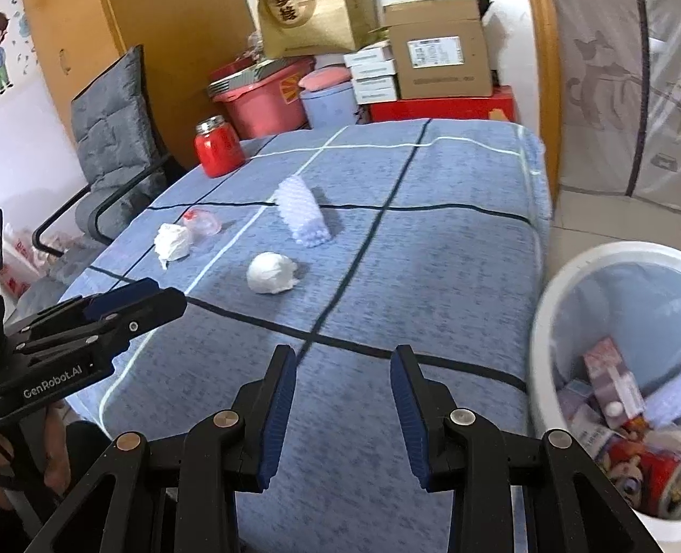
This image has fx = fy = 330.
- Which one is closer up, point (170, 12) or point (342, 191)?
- Point (342, 191).
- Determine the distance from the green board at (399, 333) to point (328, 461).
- Not in this picture.
